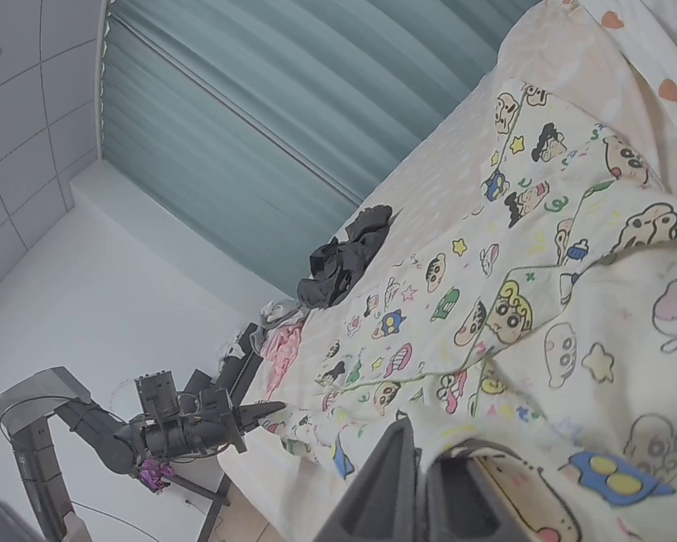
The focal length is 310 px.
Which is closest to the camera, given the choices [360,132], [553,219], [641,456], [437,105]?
[641,456]

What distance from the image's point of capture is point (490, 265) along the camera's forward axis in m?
0.295

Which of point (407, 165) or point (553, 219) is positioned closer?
point (553, 219)

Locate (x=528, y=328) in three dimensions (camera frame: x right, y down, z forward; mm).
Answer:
(141, 45, 199)

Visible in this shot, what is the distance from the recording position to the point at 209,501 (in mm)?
2270

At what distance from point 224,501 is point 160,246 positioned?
228.4cm

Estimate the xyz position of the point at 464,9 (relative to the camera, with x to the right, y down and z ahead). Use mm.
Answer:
(508, -1201, 1037)

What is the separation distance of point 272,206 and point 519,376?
2.310 metres

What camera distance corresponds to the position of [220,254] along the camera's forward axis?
9.840 ft

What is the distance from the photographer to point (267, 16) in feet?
4.483

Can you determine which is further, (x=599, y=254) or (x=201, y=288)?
(x=201, y=288)

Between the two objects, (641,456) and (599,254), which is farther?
(599,254)

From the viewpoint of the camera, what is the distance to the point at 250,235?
2.669m

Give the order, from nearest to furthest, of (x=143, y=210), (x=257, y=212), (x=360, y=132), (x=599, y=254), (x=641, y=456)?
(x=641, y=456), (x=599, y=254), (x=360, y=132), (x=257, y=212), (x=143, y=210)

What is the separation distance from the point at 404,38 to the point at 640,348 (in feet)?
5.280

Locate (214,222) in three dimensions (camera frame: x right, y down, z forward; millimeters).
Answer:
(-1126, -421, 2747)

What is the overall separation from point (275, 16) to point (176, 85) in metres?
0.942

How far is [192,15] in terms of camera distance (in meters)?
1.476

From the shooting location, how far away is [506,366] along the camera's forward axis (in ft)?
0.666

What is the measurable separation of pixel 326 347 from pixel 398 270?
0.309 m

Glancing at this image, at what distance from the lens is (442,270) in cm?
39.7

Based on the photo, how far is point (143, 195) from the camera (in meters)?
2.874

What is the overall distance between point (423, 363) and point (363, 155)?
164.8 centimetres
